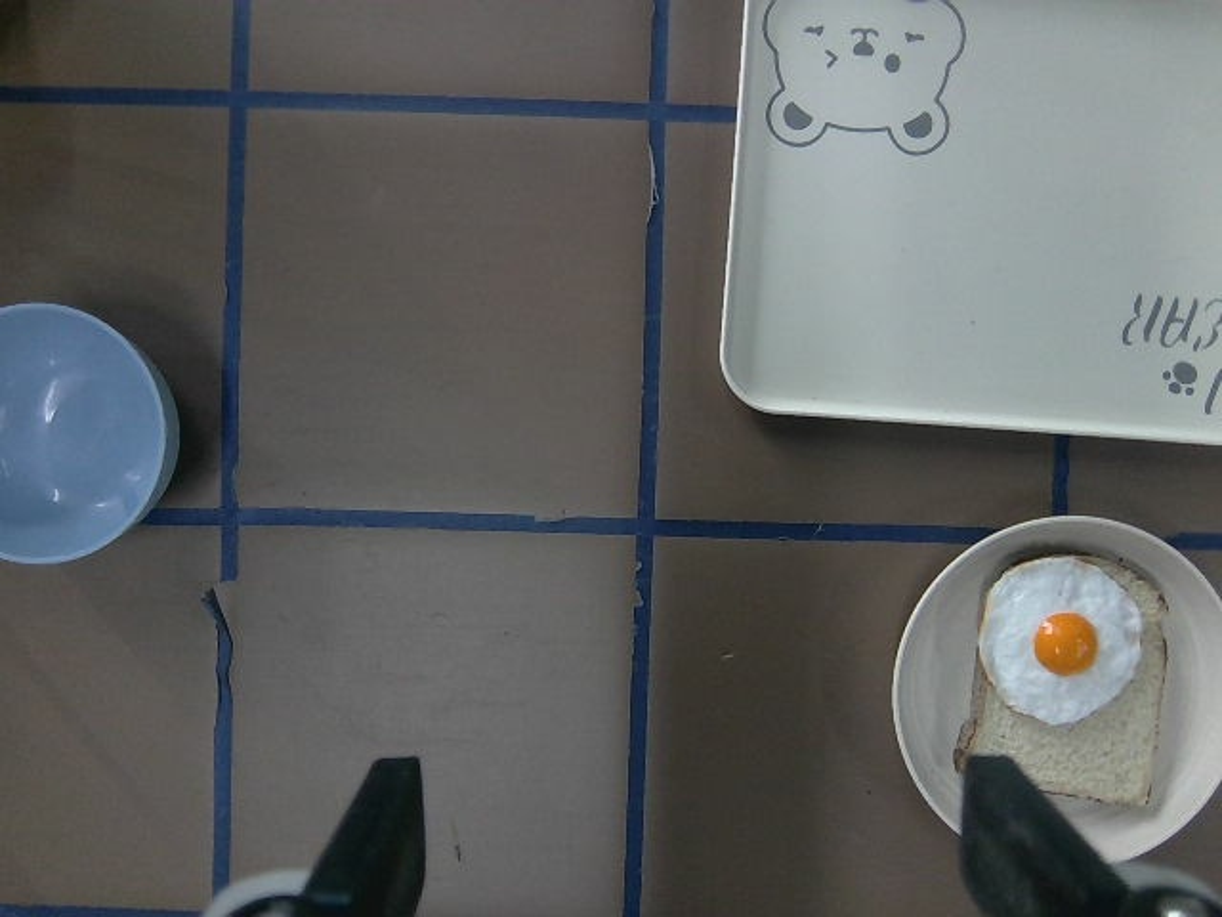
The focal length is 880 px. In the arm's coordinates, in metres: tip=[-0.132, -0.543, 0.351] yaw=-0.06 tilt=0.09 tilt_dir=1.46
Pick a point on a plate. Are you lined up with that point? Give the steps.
Plate: at (936, 660)
Where the gripper would land: (636, 551)
Offset right in the image ≈ 0.171 m
Offset up in the image ≈ -0.064 m
Image right, in the arm's axes = (cos(yaw), sin(yaw)) = (cos(-0.06), sin(-0.06)) = (0.998, -0.060)
Image up, in the arm's axes = (-sin(yaw), cos(yaw)) = (0.060, 0.998)
Move = offset right * image right + offset up * image up = 0.171 * (0.998, -0.060) + (-0.064) * (0.060, 0.998) = (0.167, -0.074) m
Goal = tip + move = (-0.132, -0.543) + (0.167, -0.074) = (0.035, -0.617) m
Length of the move = sqrt(0.167^2 + (-0.074)^2) = 0.183 m
Lined up (within 0.02 m)? 0.183 >= 0.02, so no
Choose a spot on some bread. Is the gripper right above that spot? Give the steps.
Bread: at (1096, 759)
Where the gripper would land: (636, 551)
Offset right in the image ≈ 0.258 m
Offset up in the image ≈ -0.119 m
Image right, in the arm's axes = (cos(yaw), sin(yaw)) = (cos(-0.06), sin(-0.06)) = (0.998, -0.060)
Image up, in the arm's axes = (-sin(yaw), cos(yaw)) = (0.060, 0.998)
Move = offset right * image right + offset up * image up = 0.258 * (0.998, -0.060) + (-0.119) * (0.060, 0.998) = (0.250, -0.134) m
Goal = tip + move = (-0.132, -0.543) + (0.250, -0.134) = (0.118, -0.677) m
Length of the move = sqrt(0.250^2 + (-0.134)^2) = 0.284 m
Lined up (within 0.02 m)? 0.284 >= 0.02, so no
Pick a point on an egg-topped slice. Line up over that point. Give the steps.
Egg-topped slice: at (1062, 625)
Where the gripper would land: (636, 551)
Offset right in the image ≈ 0.232 m
Offset up in the image ≈ -0.040 m
Image right, in the arm's axes = (cos(yaw), sin(yaw)) = (cos(-0.06), sin(-0.06)) = (0.998, -0.060)
Image up, in the arm's axes = (-sin(yaw), cos(yaw)) = (0.060, 0.998)
Move = offset right * image right + offset up * image up = 0.232 * (0.998, -0.060) + (-0.040) * (0.060, 0.998) = (0.229, -0.054) m
Goal = tip + move = (-0.132, -0.543) + (0.229, -0.054) = (0.097, -0.597) m
Length of the move = sqrt(0.229^2 + (-0.054)^2) = 0.235 m
Lined up to begin with (within 0.02 m)? 0.235 >= 0.02, so no
